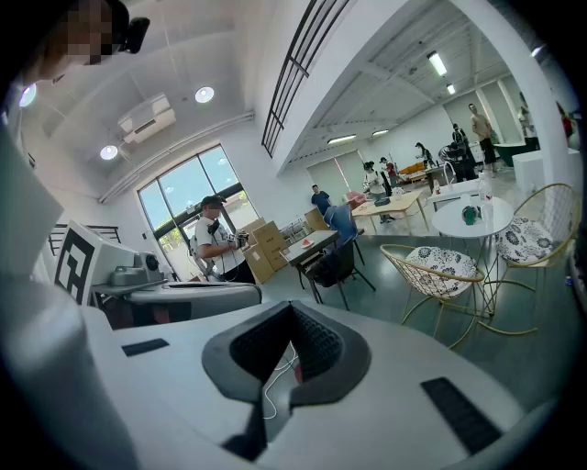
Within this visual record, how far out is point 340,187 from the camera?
5.541 meters

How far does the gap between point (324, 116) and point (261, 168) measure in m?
2.687

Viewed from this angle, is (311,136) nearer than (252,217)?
Yes

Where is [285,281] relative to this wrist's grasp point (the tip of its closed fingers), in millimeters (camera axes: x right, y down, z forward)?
(-148, 825, 2391)

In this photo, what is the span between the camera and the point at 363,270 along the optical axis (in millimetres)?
1665

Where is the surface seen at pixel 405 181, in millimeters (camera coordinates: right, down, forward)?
(4120, -1945, 4137)

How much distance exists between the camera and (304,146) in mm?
3967

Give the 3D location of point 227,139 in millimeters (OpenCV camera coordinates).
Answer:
(-2338, -3281, 4035)

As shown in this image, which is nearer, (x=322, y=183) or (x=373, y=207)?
(x=373, y=207)

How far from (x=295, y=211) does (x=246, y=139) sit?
3.187 meters

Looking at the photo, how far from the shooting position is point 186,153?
360.0cm

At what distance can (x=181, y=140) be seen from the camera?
3064mm

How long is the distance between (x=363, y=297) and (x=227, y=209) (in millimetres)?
4666

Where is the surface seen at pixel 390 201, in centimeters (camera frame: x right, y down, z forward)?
(168.3, -57.0, 212.1)

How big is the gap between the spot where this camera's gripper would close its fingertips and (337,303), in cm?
152.2

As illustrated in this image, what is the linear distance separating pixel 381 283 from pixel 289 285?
1.437 meters

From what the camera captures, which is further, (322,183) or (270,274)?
(322,183)

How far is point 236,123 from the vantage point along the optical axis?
3839mm

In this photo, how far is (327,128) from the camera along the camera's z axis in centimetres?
325.8

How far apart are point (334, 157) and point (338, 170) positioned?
1.988 ft

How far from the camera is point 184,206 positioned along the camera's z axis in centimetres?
397.6

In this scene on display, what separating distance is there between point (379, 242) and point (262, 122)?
4.671 metres

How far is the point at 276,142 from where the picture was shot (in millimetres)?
3818

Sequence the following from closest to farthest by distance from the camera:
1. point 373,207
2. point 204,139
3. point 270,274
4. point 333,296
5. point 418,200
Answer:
point 333,296, point 418,200, point 373,207, point 270,274, point 204,139

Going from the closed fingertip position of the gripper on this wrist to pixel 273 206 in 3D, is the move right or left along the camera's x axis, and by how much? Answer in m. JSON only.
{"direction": "left", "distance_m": 0.688}

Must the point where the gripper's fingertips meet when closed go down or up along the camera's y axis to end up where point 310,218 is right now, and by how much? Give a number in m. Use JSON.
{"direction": "up", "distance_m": 0.583}

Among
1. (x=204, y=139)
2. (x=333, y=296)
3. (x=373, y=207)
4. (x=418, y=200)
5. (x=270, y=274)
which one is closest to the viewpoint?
(x=333, y=296)
